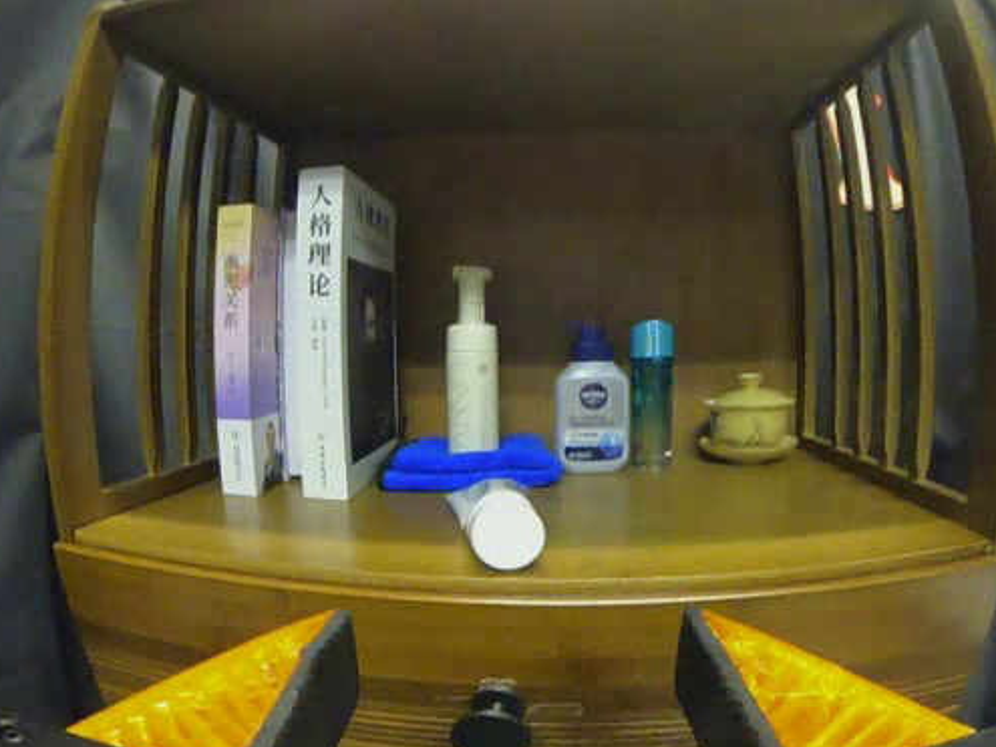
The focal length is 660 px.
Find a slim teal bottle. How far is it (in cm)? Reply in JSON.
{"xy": [654, 343], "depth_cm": 54.1}
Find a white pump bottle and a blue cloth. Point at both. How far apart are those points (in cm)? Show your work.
White pump bottle: pixel (467, 339), depth ≈ 54.2 cm
Blue cloth: pixel (431, 470), depth ≈ 48.0 cm
Gap in the image plane ≈ 11.6 cm
Depth gap = 54.2 - 48.0 = 6.2 cm
Distance = √(gap in the image plane² + depth gap²) = √(11.6² + 6.2²) = 13.2 cm
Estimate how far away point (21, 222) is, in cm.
74.7
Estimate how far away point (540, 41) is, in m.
0.444
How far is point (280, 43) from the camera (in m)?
0.409
